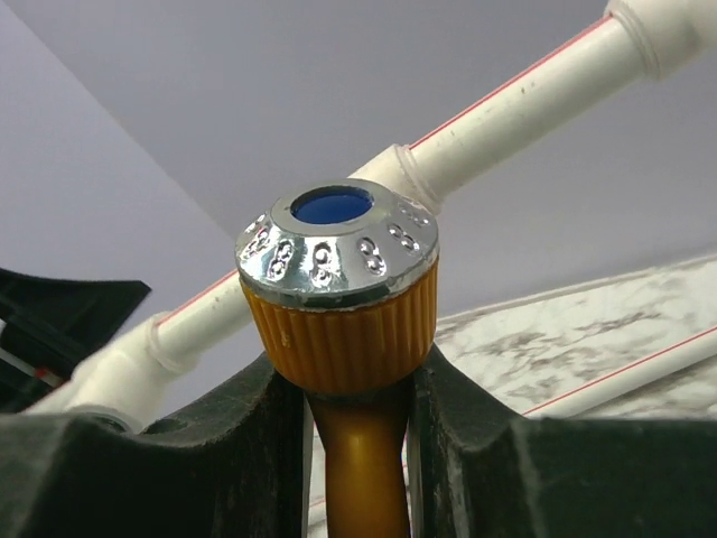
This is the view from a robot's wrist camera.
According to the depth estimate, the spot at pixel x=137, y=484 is five centimetres from the camera.
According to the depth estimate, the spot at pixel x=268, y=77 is sixty-six centimetres from the camera.
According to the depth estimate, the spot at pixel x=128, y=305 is thirty-four centimetres from the camera.
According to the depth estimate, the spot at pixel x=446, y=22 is fifty-two centimetres from the camera.
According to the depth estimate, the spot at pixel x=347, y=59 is sixty centimetres from the camera.
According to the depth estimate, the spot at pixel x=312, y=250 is eight centimetres from the camera.
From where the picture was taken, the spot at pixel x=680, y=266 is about fifty-eight centimetres away.
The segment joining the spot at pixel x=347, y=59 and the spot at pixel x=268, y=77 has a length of thirteen centimetres.
